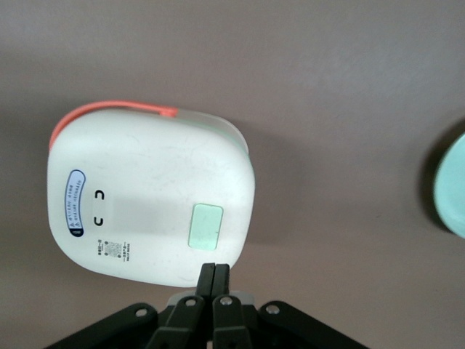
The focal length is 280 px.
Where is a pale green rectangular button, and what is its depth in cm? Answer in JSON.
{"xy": [205, 226], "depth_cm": 24.7}
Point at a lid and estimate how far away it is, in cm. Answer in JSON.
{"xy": [148, 207], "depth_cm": 24.1}
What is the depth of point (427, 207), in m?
0.428
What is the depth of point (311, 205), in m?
0.433
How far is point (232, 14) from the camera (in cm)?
36.1
